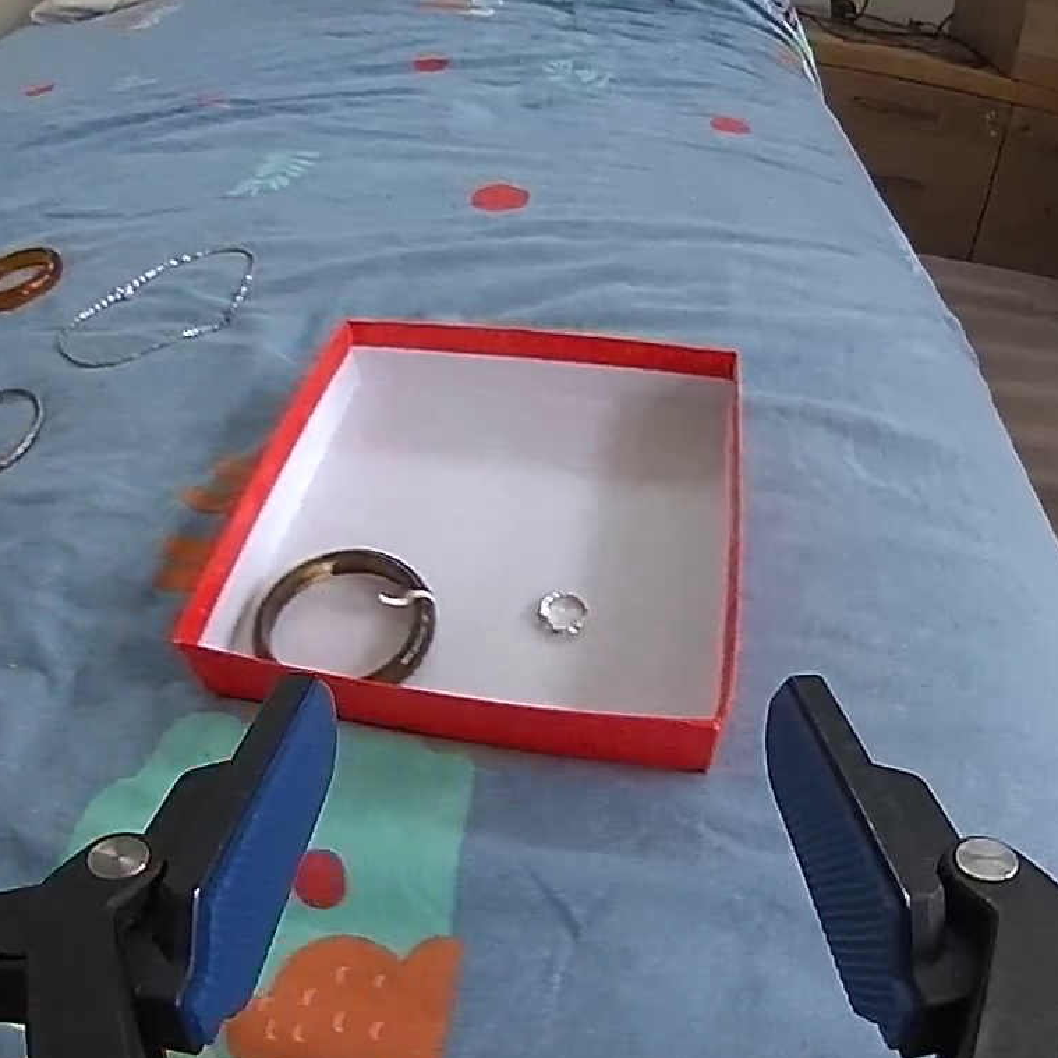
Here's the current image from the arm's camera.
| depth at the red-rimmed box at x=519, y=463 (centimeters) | 41.4 |
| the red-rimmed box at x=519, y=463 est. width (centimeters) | 21.9 |
